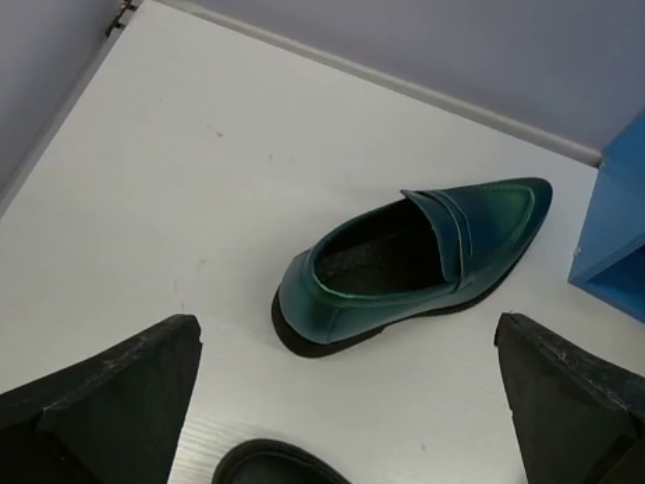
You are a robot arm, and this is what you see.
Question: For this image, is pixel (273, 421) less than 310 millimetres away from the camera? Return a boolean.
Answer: false

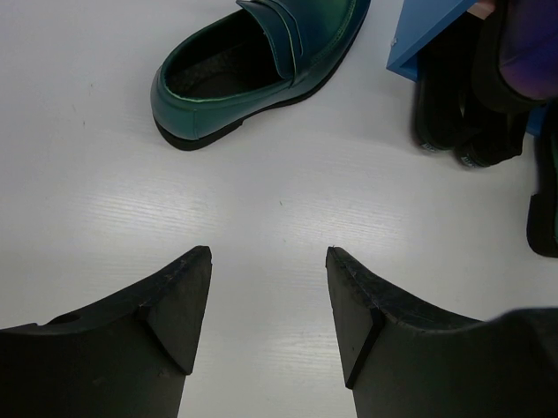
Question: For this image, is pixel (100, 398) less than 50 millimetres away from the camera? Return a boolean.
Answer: false

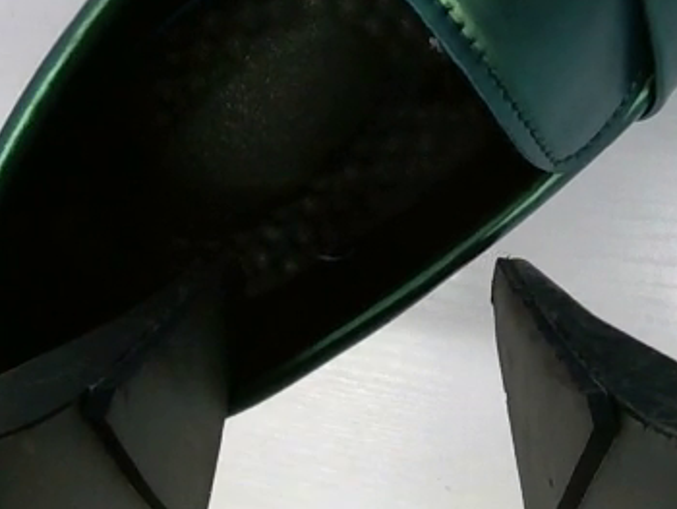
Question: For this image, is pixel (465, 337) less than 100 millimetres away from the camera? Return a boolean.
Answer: false

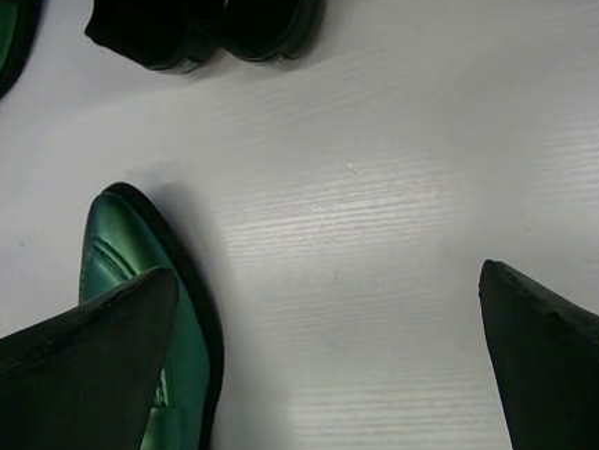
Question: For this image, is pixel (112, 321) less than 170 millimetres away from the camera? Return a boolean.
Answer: true

